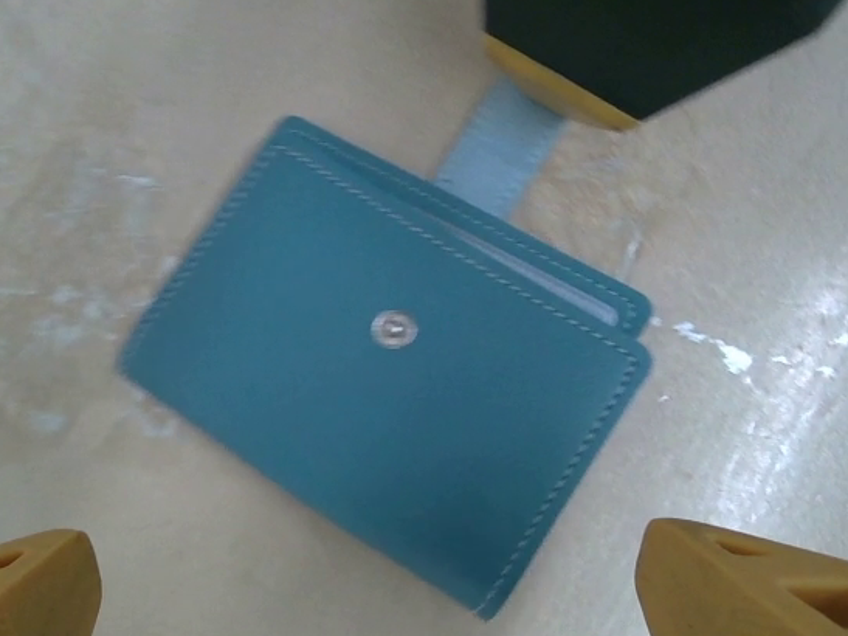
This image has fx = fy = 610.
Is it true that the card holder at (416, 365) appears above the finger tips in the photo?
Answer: Yes.
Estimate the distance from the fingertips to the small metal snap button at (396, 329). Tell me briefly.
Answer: Looks like 56mm.
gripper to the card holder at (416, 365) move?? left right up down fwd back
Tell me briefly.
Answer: It needs 12mm to the right, 5mm up and 50mm forward.
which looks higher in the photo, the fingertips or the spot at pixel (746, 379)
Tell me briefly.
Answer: The spot at pixel (746, 379) is higher in the photo.
